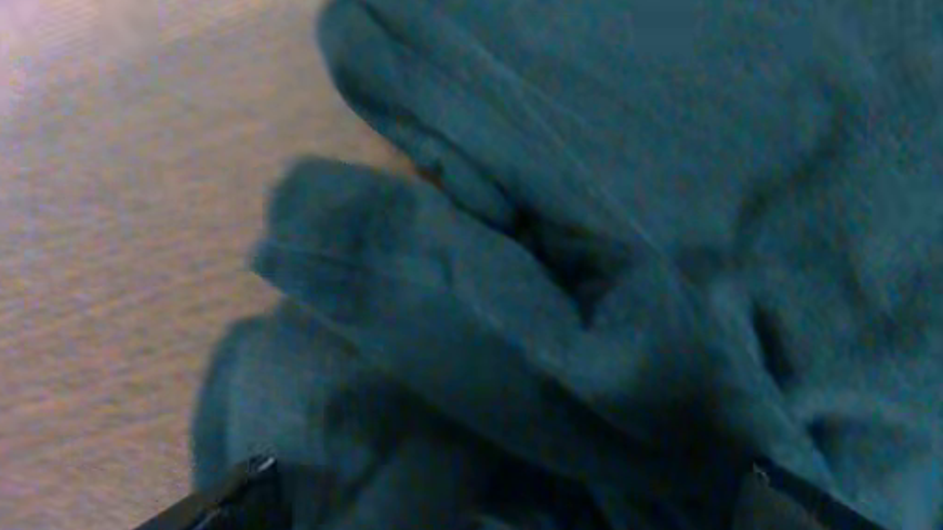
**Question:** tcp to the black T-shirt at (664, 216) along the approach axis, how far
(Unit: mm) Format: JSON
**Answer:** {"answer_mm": 49}

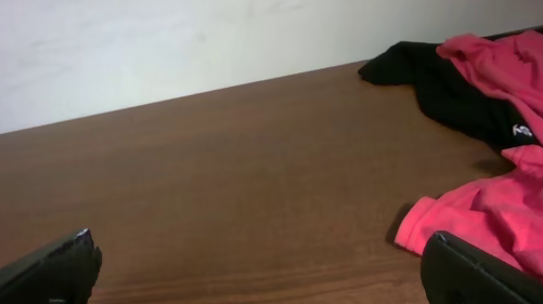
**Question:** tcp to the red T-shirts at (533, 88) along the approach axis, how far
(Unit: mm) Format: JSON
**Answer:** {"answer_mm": 292}

